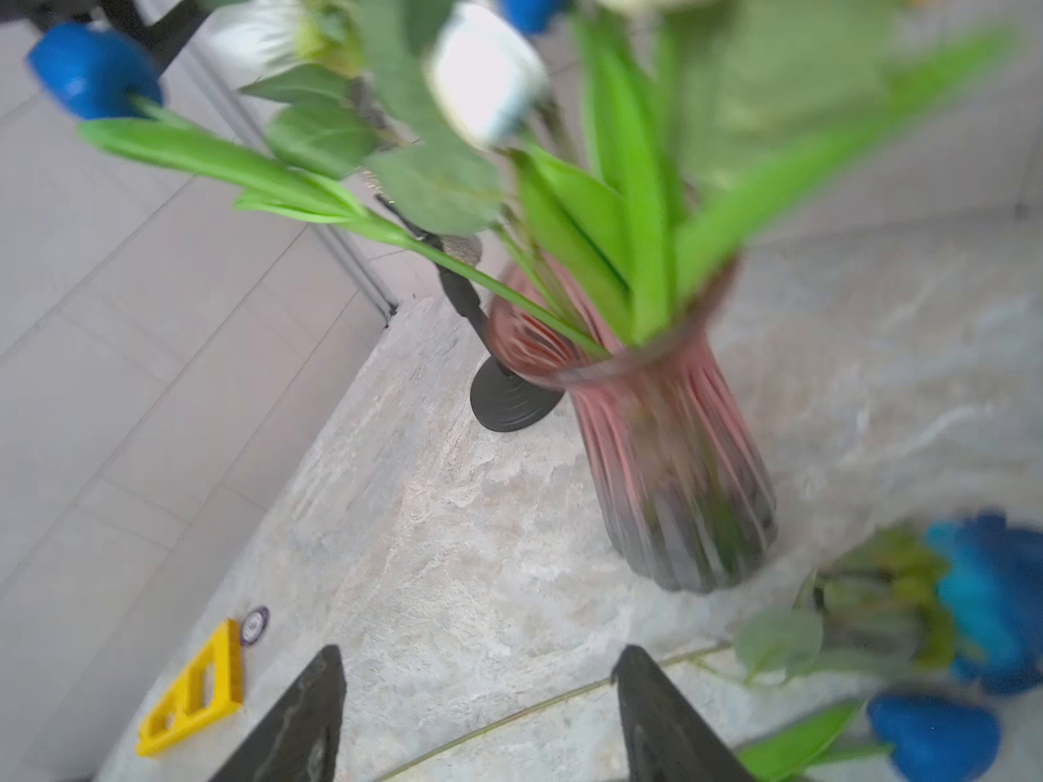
Which half of the frame is the better place to drop a tool that must not touch the green leaf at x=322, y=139, left or right?
Answer: right
Splitting the photo down the middle, which half would be safe to throw away if the green leaf is needed, left or right?
Answer: right
